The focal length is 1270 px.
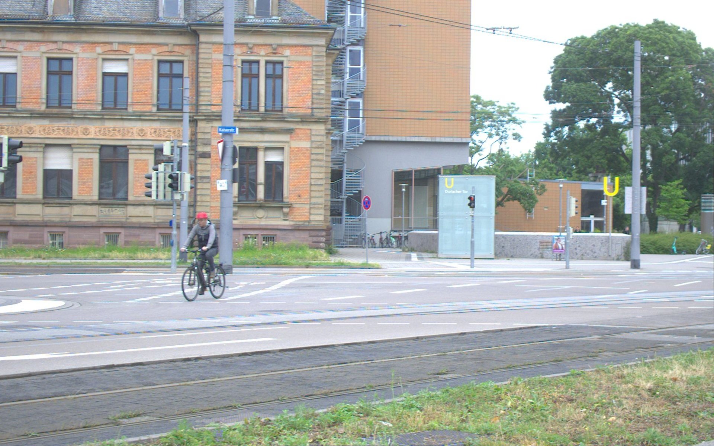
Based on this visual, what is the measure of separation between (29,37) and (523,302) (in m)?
39.9

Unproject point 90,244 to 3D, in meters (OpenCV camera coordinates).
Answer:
(-12.49, 1.21, 60.23)

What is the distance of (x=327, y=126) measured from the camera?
60.5 metres

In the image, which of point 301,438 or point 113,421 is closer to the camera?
point 301,438

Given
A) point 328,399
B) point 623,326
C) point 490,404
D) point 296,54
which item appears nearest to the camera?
point 490,404

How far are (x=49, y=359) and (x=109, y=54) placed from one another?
160 ft

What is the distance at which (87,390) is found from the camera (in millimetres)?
10848

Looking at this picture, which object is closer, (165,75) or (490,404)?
(490,404)

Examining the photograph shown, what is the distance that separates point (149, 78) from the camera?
199 ft

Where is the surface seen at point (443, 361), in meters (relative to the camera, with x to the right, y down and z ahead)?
(0.97, 1.54, 13.90)

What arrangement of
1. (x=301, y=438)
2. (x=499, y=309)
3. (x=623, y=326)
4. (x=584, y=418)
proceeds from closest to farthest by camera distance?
(x=301, y=438)
(x=584, y=418)
(x=623, y=326)
(x=499, y=309)

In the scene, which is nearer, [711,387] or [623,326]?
[711,387]

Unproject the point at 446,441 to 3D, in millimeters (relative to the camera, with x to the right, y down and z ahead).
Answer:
(574, 1384, 7962)

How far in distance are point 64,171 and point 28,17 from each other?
9556 millimetres

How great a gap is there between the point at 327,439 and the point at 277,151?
52.8 meters

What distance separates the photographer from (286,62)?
60.7 m

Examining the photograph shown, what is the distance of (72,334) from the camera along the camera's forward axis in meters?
17.3

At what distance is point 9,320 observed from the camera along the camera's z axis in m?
20.2

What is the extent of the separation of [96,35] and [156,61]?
302cm

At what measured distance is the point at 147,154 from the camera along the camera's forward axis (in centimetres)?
6069

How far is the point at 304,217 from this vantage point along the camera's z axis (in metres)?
60.5

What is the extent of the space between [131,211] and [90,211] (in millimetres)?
1900

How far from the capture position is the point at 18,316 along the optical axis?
70.5ft
